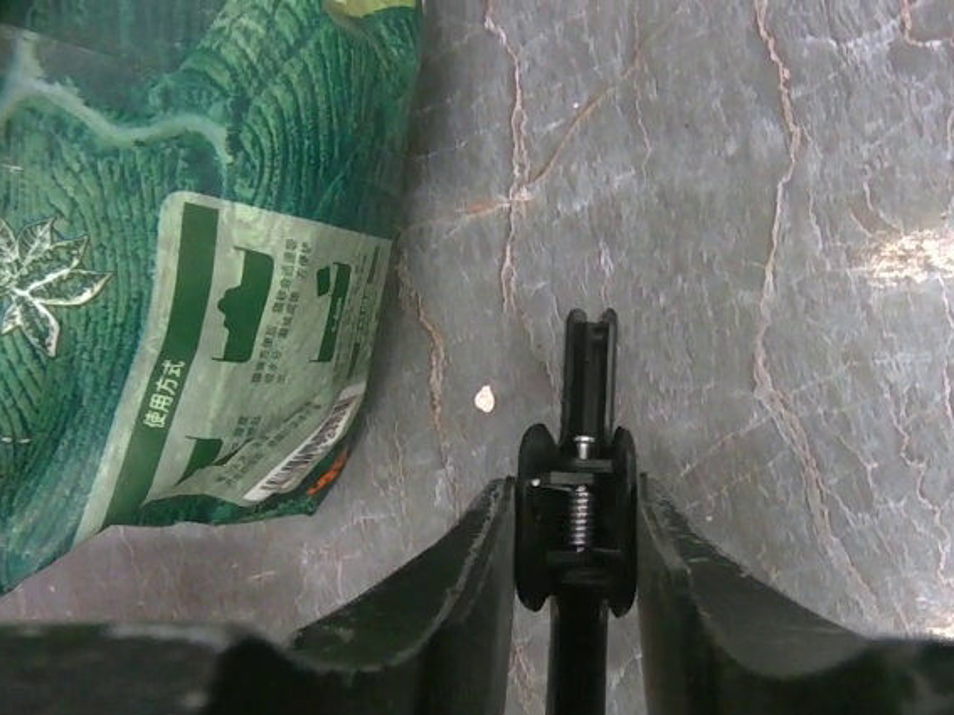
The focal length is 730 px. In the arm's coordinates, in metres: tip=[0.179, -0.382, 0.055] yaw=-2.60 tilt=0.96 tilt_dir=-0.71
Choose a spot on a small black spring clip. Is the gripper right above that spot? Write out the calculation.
Small black spring clip: pixel (588, 381)
Spot straight below the gripper: (578, 496)
Offset right in the image ≈ -0.001 m
Offset up in the image ≈ 0.024 m
Image right, in the arm's axes = (cos(yaw), sin(yaw)) = (cos(-2.60), sin(-2.60)) = (-0.857, -0.516)
Image up, in the arm's axes = (-sin(yaw), cos(yaw)) = (0.516, -0.857)
Move = offset right × image right + offset up × image up = -0.001 × (-0.857, -0.516) + 0.024 × (0.516, -0.857) = (0.013, -0.020) m
New position = tip + move = (0.179, -0.382) + (0.013, -0.020) = (0.192, -0.402) m
Distance to move = √(0.013² + (-0.020)²) = 0.024 m
Lined up (within 0.02 m)? 0.024 ≥ 0.02, so no
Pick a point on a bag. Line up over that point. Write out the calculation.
Bag: pixel (64, 286)
Spot straight below the gripper: (578, 496)
Offset right in the image ≈ -0.070 m
Offset up in the image ≈ 0.039 m
Image right, in the arm's axes = (cos(yaw), sin(yaw)) = (cos(-2.60), sin(-2.60)) = (-0.857, -0.516)
Image up, in the arm's axes = (-sin(yaw), cos(yaw)) = (0.516, -0.857)
Move = offset right × image right + offset up × image up = -0.070 × (-0.857, -0.516) + 0.039 × (0.516, -0.857) = (0.080, 0.003) m
New position = tip + move = (0.179, -0.382) + (0.080, 0.003) = (0.259, -0.379) m
Distance to move = √(0.080² + 0.003²) = 0.080 m
Already lined up (within 0.02 m)? 0.080 ≥ 0.02, so no
